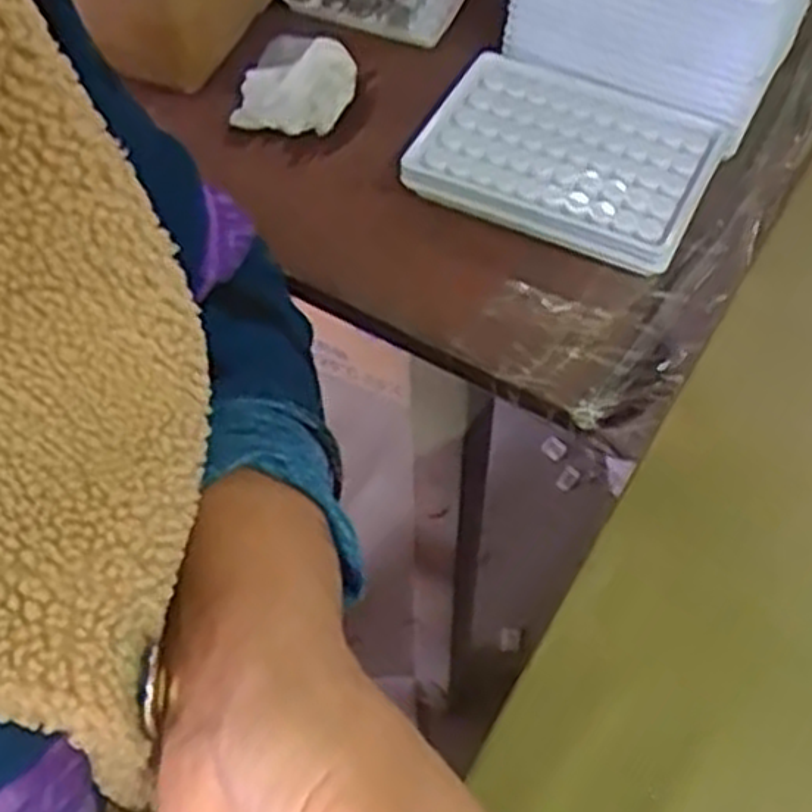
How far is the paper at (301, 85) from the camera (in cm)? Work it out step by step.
Opposite edges: (240, 85), (357, 85)
Actual size ≈ 5.6 cm
Size in pixels = 357 − 240 = 117 px
Focal length ≈ 1040 px
Distance from the camera = focal length × actual size ÷ size in pixels = 1040 × 5.6 ÷ 117 = 49.8 cm
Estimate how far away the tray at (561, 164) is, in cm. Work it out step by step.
Opposite edges: (434, 114), (697, 206)
Actual size ≈ 13.0 cm
Size in pixels = √((697 − 434)² + (206 − 114)²) = 279 px
Distance from the camera = focal length × actual size ÷ size in pixels = 1040 × 13.0 ÷ 279 = 48.5 cm
